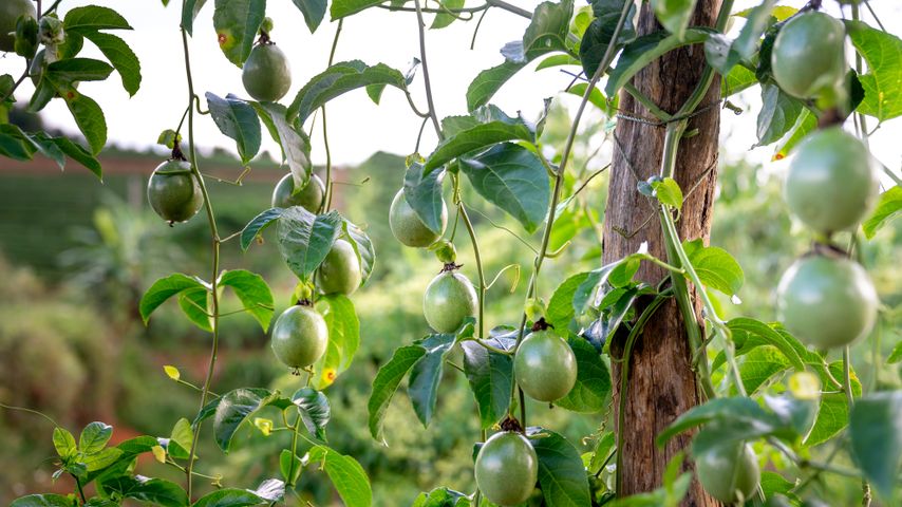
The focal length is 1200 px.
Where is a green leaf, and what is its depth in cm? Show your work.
Location: (341, 85)
Opposite edges: (288, 108), (395, 69)
Size in the image = sqrt((395 - 288)^2 + (108 - 69)^2) = 114 px
True size: about 9.9 cm
Distance = focal length * true size / size in the image = 1200 * 9.9 / 114 = 104.2 cm
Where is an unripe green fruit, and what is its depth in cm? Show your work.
Location: (832, 182)
Opposite edges: (826, 233), (839, 127)
Size in the image = sqrt((839 - 826)^2 + (233 - 127)^2) = 107 px
True size: about 6.1 cm
Distance = focal length * true size / size in the image = 1200 * 6.1 / 107 = 68.4 cm
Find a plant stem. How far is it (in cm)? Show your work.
Location: (213, 262)
Opposite edges: (182, 31), (188, 496)
Size in the image = sqrt((188 - 182)^2 + (496 - 31)^2) = 465 px
True size: about 45.6 cm
Distance = focal length * true size / size in the image = 1200 * 45.6 / 465 = 117.7 cm
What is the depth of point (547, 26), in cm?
99.8
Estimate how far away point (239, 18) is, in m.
1.070
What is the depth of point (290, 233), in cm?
103.1
